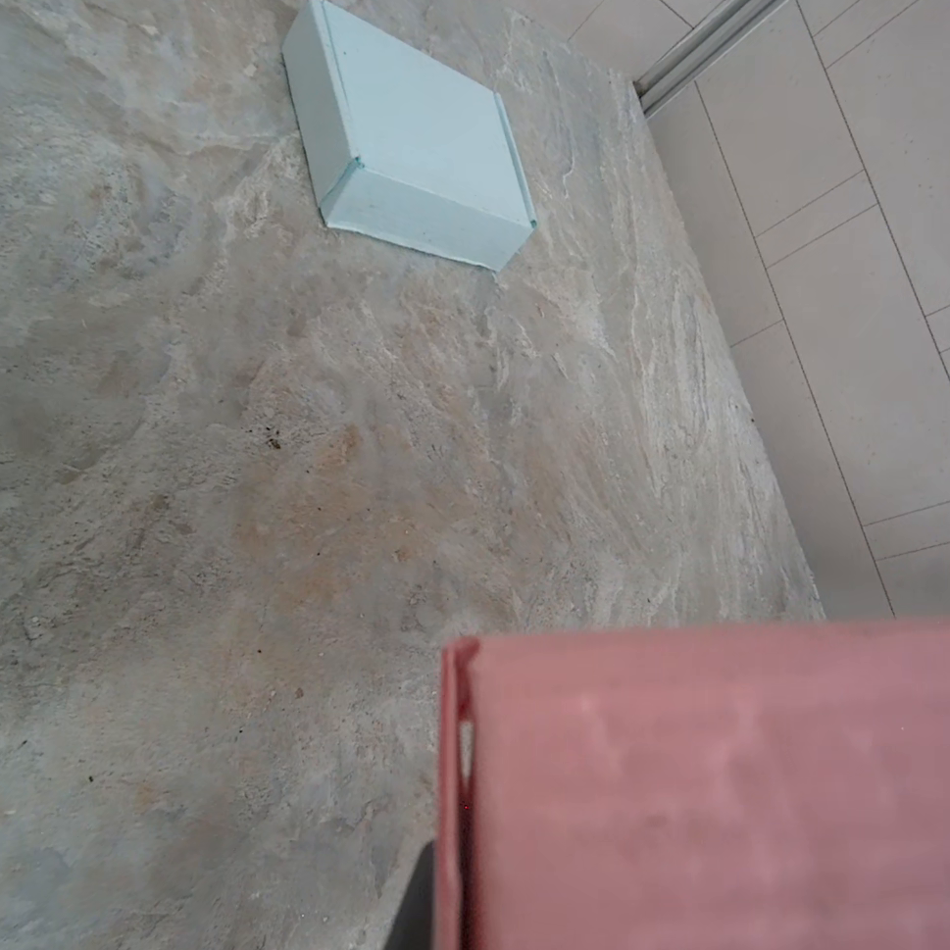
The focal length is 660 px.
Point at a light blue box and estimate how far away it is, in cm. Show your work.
Pixel: (409, 143)
Endpoints: (291, 93), (535, 225)
Size in pixels = sqrt((535 - 291)^2 + (225 - 93)^2) = 277 px
True size ≈ 16.9 cm
Depth = focal length * true size / size in pixels = 660 * 16.9 / 277 = 40.3 cm
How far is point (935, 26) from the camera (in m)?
0.65
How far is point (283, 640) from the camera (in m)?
0.29
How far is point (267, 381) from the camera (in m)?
0.32
